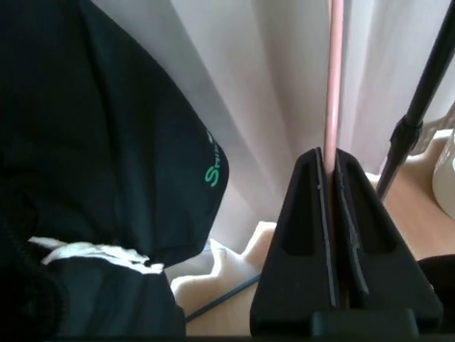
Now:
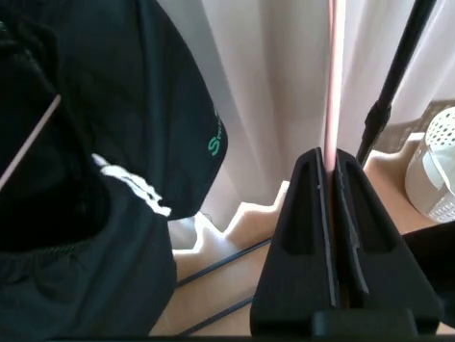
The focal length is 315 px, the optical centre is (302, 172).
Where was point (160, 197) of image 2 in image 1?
[146, 258]
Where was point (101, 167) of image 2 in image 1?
[51, 250]
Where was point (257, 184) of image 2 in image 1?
[274, 203]
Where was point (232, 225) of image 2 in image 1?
[250, 246]
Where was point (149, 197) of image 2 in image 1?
[131, 263]
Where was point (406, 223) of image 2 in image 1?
[437, 230]
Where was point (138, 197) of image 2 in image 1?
[116, 265]
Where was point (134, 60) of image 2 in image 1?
[97, 96]
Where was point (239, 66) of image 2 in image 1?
[235, 85]
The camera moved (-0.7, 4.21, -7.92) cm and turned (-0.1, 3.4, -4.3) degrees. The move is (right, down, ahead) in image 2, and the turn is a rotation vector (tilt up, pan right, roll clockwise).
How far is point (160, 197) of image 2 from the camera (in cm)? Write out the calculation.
Match in image 1: (146, 258)
Lens distortion: small
Corrected for the turn = (146, 258) rotated by (0.1, -3.4, 4.3) degrees = (116, 247)
Disparity in y = 247 - 197 = 50 px
Pixels from centre = 247 - 172 = 75 px
Depth = (focal length * move down - pixels from centre * move ahead) / disparity = (315 * 4.21 - 75 * (-7.92)) / 50 = (1326.15 - (-594)) / 50 = 1920.15 / 50 = 38.4 cm
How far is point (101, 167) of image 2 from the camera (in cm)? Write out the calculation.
Match in image 1: (51, 250)
Lens distortion: small
Corrected for the turn = (51, 250) rotated by (0.1, -3.4, 4.3) degrees = (13, 233)
Disparity in x = 13 - 101 = -88 px
Pixels from centre = 13 - 302 = -289 px
Depth = (focal length * move right - pixels from centre * move ahead) / disparity = (315 * (-0.7) - (-289) * (-7.92)) / (-88) = (-220.5 - 2288.88) / (-88) = -2509.38 / (-88) = 28.5 cm
